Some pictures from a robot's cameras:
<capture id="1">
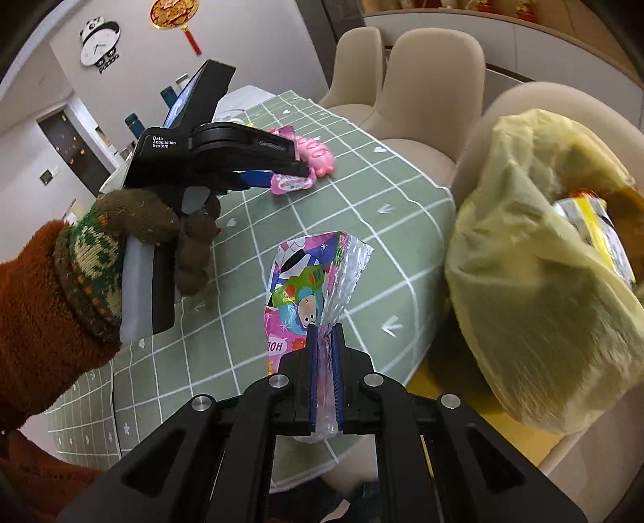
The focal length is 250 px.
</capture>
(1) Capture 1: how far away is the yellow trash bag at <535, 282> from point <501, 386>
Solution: about 0.078 metres
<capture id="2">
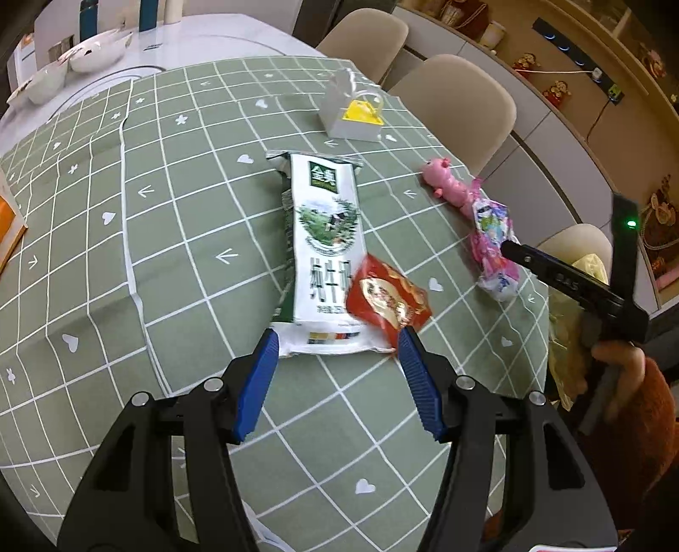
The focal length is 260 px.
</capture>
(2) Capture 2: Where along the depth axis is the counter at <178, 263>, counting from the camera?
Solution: about 0.162 metres
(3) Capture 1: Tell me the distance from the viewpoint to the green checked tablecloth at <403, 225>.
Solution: about 0.200 metres
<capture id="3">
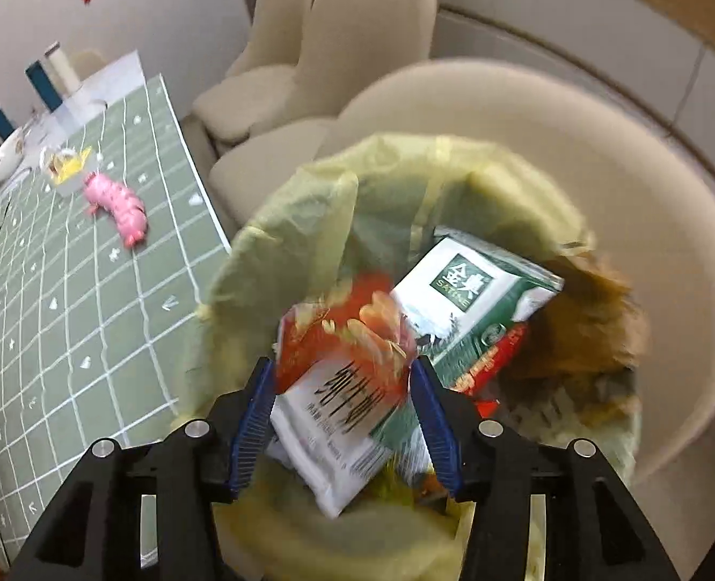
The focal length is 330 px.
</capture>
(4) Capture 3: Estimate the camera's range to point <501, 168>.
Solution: about 0.156 metres
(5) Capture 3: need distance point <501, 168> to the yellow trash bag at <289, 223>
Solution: about 0.114 metres
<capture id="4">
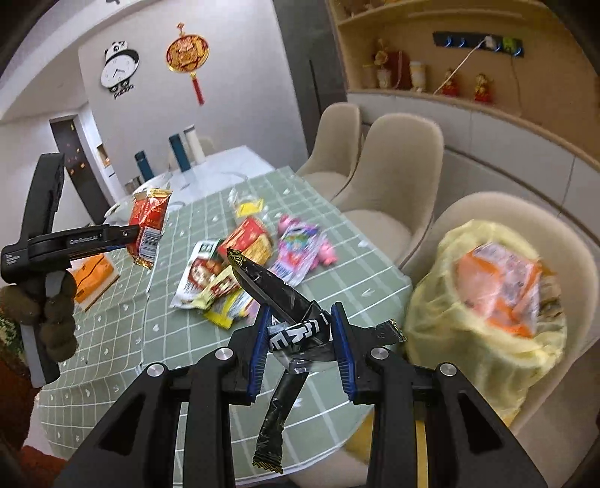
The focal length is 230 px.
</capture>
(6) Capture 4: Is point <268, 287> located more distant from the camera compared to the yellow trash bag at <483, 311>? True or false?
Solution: false
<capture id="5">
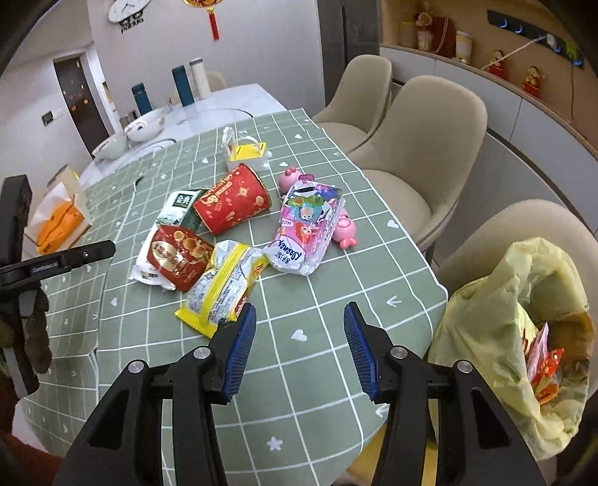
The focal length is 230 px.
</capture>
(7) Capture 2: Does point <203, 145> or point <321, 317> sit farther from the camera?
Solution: point <203, 145>
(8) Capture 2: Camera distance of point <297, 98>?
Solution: about 0.296 metres
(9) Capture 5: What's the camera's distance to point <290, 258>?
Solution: about 0.234 metres
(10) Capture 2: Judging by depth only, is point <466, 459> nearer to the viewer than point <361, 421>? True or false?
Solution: true
